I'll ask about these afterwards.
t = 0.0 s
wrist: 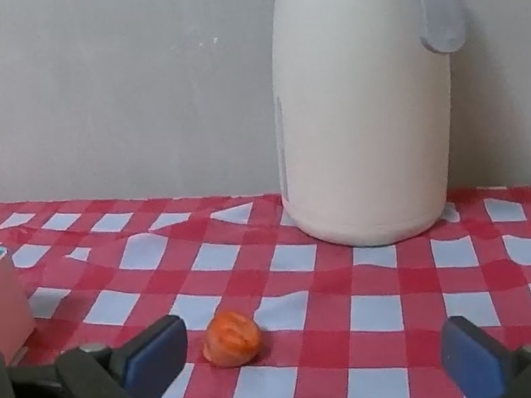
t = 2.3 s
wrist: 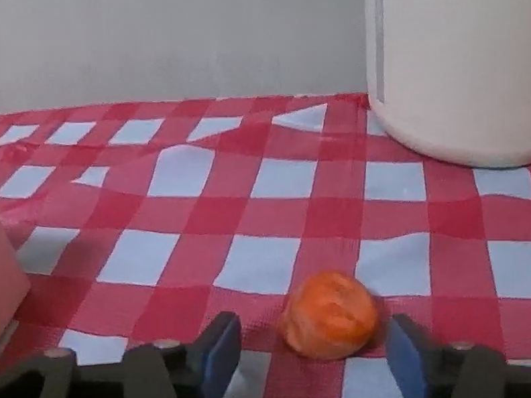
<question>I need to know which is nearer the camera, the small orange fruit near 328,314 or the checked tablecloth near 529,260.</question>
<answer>the small orange fruit</answer>
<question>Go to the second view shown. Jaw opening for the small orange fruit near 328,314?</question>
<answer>roughly 0.032 meters</answer>
